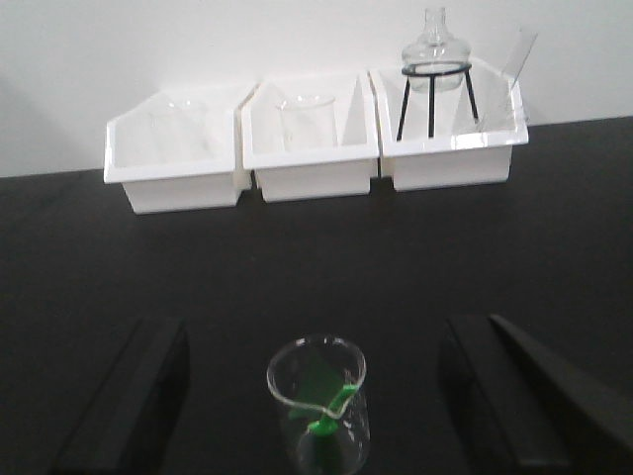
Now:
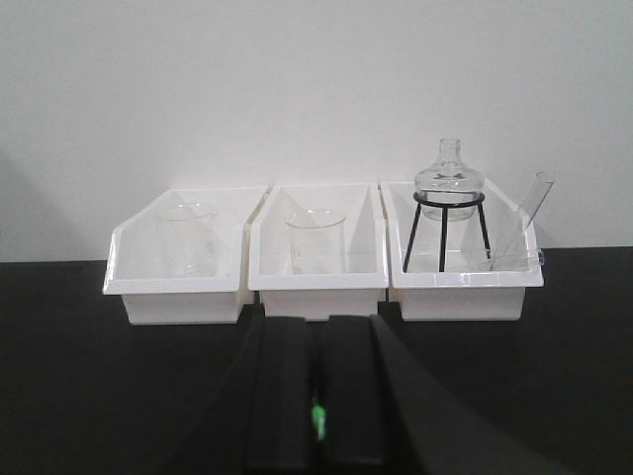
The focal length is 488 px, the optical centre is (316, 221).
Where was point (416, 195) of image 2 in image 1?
[404, 70]
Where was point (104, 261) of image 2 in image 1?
[103, 170]
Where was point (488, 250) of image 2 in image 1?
[476, 118]
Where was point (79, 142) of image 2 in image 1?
[64, 48]
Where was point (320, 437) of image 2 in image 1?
out of view
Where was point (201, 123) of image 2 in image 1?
[184, 18]
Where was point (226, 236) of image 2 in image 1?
[220, 133]
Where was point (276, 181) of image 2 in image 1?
[265, 75]
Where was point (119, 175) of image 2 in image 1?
[107, 80]
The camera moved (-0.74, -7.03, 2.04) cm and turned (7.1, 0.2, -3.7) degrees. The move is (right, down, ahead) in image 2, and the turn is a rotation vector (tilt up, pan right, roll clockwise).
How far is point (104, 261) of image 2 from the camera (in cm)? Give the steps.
Match in image 1: (103, 170)
Lens distortion: small
Corrected for the turn = (103, 170) rotated by (-7.1, -0.2, 3.7) degrees = (104, 217)
Shift in y = 217 - 261 = -44 px
Pixels from centre = 217 - 221 = -4 px
Depth = (focal length · move down - pixels from centre · move ahead) / shift = (488 · (-7.03) - (-4) · 2.04) / (-44) = (-3430.64 - (-8.16)) / (-44) = -3422.48 / (-44) = 77.8 cm
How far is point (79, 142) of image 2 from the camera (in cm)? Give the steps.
Match in image 1: (64, 48)
Lens distortion: small
Corrected for the turn = (64, 48) rotated by (-7.1, -0.2, 3.7) degrees = (81, 98)
Shift in y = 98 - 142 = -44 px
Pixels from centre = 98 - 221 = -123 px
Depth = (focal length · move down - pixels from centre · move ahead) / shift = (488 · (-7.03) - (-123) · 2.04) / (-44) = (-3430.64 - (-250.92)) / (-44) = -3179.72 / (-44) = 72.3 cm
